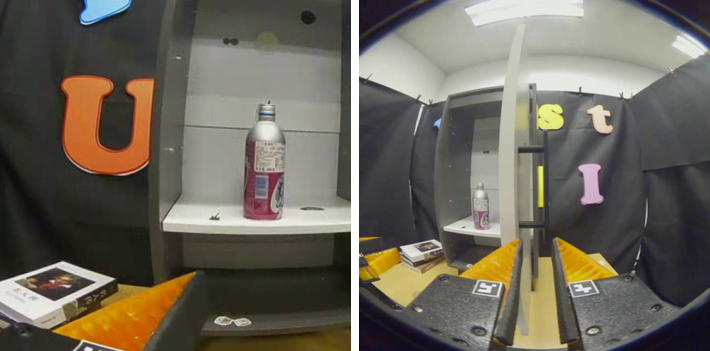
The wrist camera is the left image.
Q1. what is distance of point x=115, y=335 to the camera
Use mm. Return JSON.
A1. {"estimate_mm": 110}

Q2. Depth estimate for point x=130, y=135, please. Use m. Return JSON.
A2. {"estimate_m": 0.90}

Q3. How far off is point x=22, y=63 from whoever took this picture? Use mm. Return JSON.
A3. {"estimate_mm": 911}

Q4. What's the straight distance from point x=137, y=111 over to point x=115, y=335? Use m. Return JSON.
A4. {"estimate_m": 0.83}

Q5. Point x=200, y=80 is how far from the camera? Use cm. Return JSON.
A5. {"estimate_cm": 71}

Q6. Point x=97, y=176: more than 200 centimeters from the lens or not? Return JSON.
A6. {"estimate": false}

